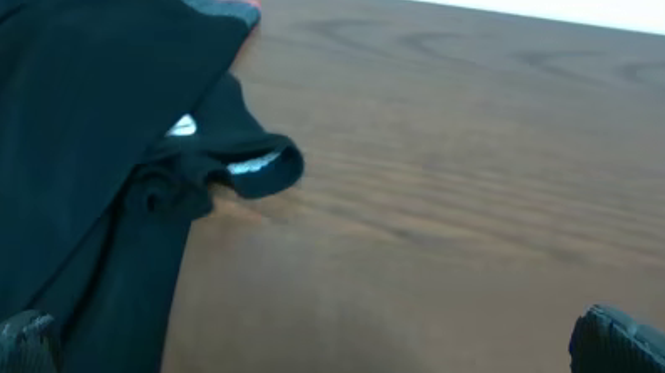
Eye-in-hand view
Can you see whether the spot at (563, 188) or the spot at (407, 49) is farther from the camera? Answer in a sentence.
Of the pair the spot at (563, 188) and the spot at (407, 49), the one farther out is the spot at (407, 49).
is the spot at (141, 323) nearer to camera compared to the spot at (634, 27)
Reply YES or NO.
YES.
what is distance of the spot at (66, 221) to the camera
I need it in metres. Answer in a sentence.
Looking through the camera, the spot at (66, 221) is about 0.255 metres away.
